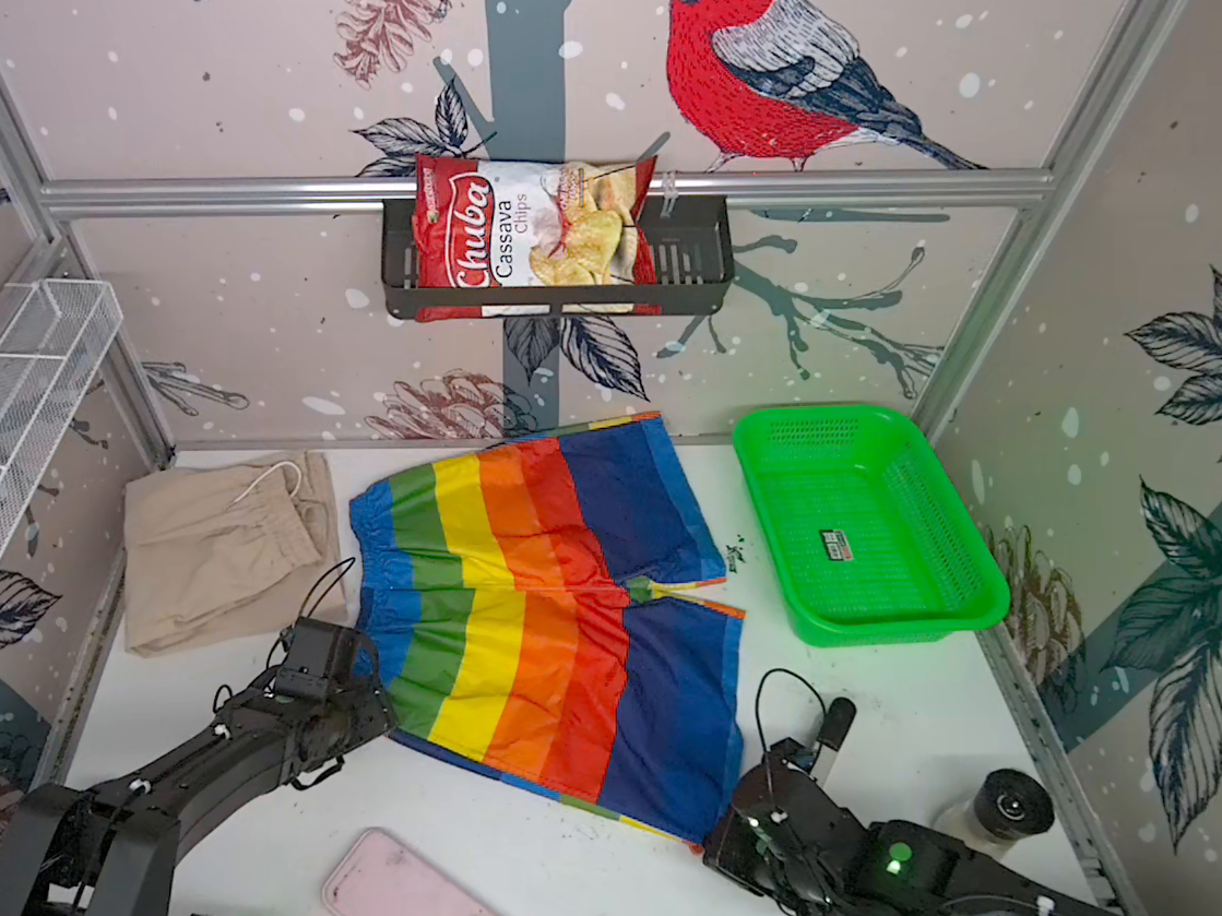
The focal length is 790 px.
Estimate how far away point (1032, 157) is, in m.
0.953
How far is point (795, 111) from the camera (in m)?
0.928
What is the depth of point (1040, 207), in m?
0.969
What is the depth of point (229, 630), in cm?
100.4
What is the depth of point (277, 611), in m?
1.038
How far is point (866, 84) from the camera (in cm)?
90.5
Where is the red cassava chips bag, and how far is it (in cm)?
(479, 222), 90.5 cm
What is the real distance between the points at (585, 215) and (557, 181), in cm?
4.8
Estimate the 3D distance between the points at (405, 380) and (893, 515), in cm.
74.4
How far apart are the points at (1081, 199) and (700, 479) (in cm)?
57.0
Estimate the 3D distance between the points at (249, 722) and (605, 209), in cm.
65.2
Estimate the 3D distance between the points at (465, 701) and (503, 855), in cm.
17.4
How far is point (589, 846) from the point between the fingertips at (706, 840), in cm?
12.4
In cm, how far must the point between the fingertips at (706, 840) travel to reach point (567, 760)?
16.7
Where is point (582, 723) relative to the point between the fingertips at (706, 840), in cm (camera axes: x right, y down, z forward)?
-12.1, -9.8, 9.5
